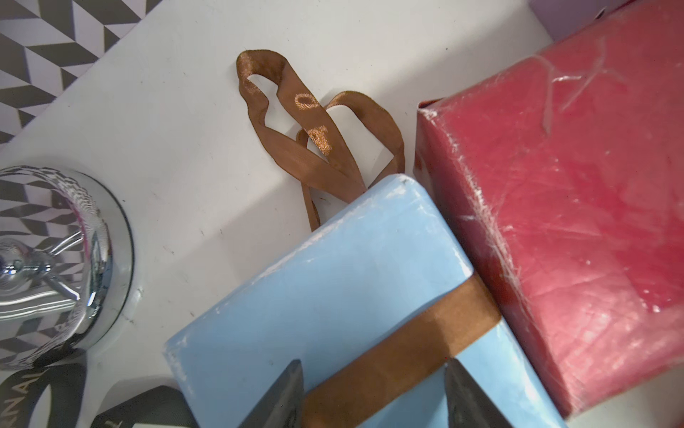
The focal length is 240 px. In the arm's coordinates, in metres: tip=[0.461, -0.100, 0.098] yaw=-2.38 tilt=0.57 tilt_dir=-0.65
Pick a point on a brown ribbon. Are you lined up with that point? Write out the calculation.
Brown ribbon: at (333, 176)
Where the gripper would land: (355, 358)
Error right in the image ≈ -0.022 m
Error up in the image ≈ 0.089 m
Image right, in the arm's axes = (cos(yaw), sin(yaw)) = (cos(-2.38), sin(-2.38)) = (-0.724, -0.690)
Image up, in the arm's axes = (-sin(yaw), cos(yaw)) = (0.690, -0.724)
Move = error right × image right + error up × image up = -0.022 × (-0.724, -0.690) + 0.089 × (0.690, -0.724) = (0.077, -0.049) m
Target = tip + move = (0.461, -0.100) + (0.077, -0.049) = (0.538, -0.149) m
Length of the move = √(0.077² + (-0.049)²) = 0.091 m
Lined up (within 0.02 m)? 0.091 ≥ 0.02, so no
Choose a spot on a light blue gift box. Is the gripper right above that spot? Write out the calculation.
Light blue gift box: at (383, 259)
Where the gripper would land: (355, 358)
Error right in the image ≈ 0.012 m
Error up in the image ≈ 0.037 m
Image right, in the arm's axes = (cos(yaw), sin(yaw)) = (cos(-2.38), sin(-2.38)) = (-0.724, -0.690)
Image up, in the arm's axes = (-sin(yaw), cos(yaw)) = (0.690, -0.724)
Move = error right × image right + error up × image up = 0.012 × (-0.724, -0.690) + 0.037 × (0.690, -0.724) = (0.017, -0.035) m
Target = tip + move = (0.461, -0.100) + (0.017, -0.035) = (0.478, -0.135) m
Length of the move = √(0.017² + (-0.035)²) = 0.039 m
Lined up (within 0.02 m)? 0.039 ≥ 0.02, so no
